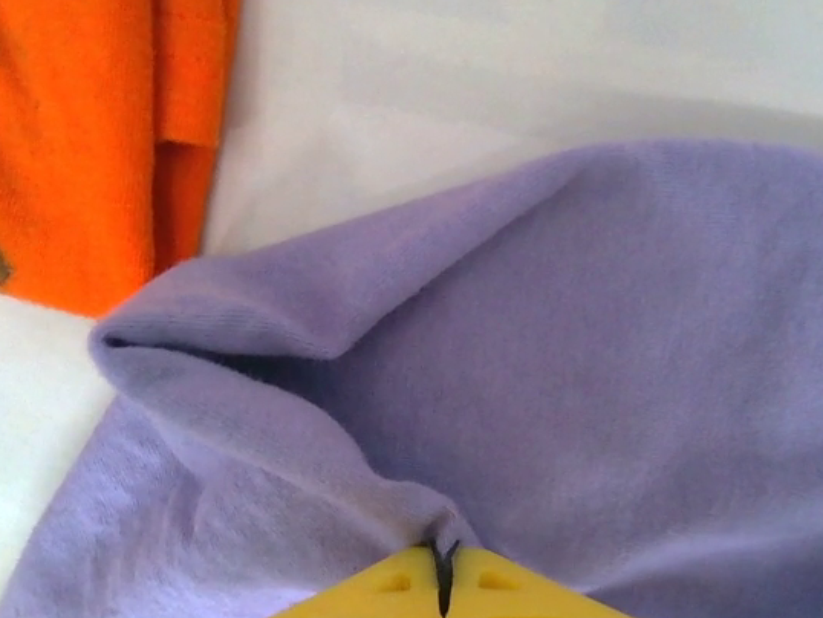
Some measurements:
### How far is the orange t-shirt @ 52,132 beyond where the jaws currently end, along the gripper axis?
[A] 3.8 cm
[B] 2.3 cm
[A] 3.8 cm

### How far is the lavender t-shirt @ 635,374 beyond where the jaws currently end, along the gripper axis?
1.8 cm

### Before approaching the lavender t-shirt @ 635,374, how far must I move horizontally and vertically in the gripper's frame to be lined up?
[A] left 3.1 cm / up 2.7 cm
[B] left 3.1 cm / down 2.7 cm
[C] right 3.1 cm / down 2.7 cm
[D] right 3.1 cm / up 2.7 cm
[D] right 3.1 cm / up 2.7 cm

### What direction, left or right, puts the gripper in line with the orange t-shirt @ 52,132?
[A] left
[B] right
[A] left

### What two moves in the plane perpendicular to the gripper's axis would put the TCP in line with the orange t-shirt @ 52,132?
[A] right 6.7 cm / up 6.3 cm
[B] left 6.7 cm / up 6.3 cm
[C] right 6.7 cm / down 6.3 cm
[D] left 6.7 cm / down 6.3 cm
[B] left 6.7 cm / up 6.3 cm

